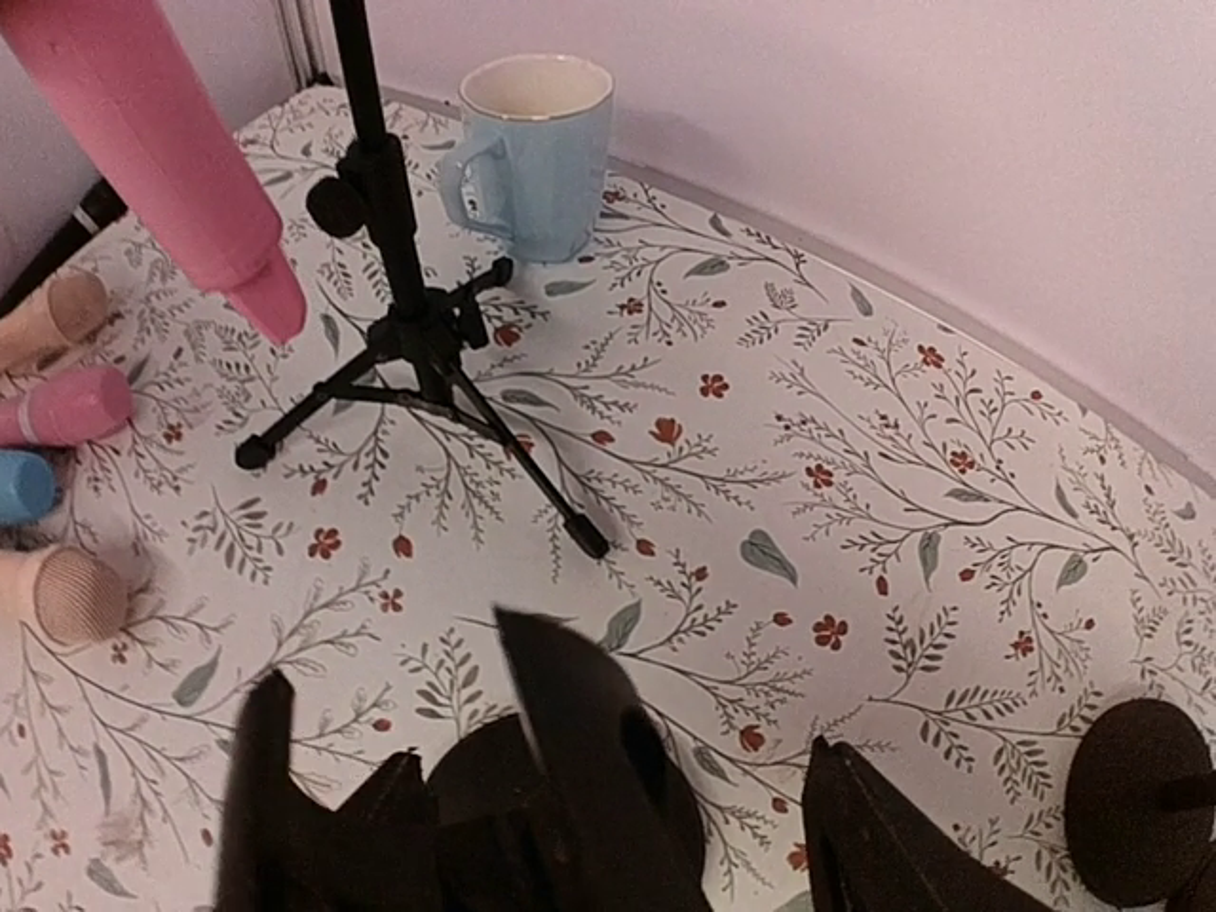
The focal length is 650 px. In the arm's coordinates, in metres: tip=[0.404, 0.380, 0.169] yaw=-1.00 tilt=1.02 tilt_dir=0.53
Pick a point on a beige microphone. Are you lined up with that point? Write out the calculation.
Beige microphone: at (61, 589)
Spot straight below the gripper: (594, 811)
Error right in the image: about -0.239 m
Error up in the image: about 0.062 m
Image right, in the arm's axes = (cos(yaw), sin(yaw)) = (cos(-1.00), sin(-1.00)) = (0.540, -0.841)
Image up, in the arm's axes = (-sin(yaw), cos(yaw)) = (0.841, 0.540)
Move = error right * image right + error up * image up = -0.239 * (0.540, -0.841) + 0.062 * (0.841, 0.540) = (-0.077, 0.234) m
Target = tip + move = (0.404, 0.380) + (-0.077, 0.234) = (0.327, 0.614) m
Length of the move = sqrt((-0.077)^2 + 0.234^2) = 0.246 m
Lined up (within 0.02 m)? 0.246 >= 0.02, so no
